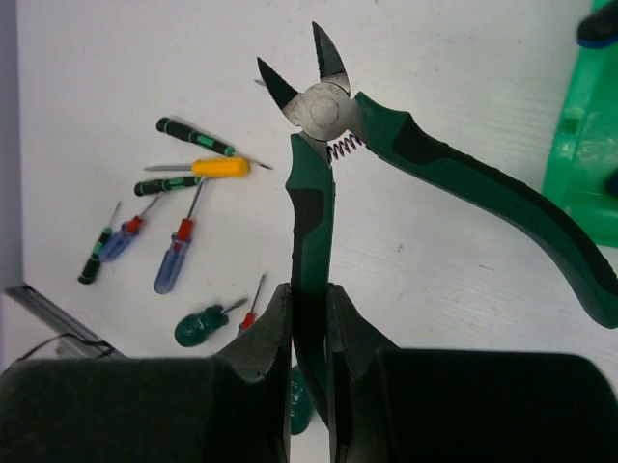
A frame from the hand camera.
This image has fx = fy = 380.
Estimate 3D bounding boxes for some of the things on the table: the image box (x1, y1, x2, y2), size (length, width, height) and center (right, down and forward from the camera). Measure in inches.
1. yellow screwdriver: [144, 157, 250, 177]; [5.7, 0.7, 0.6]; [-4.6, -2.6, 15.4] in

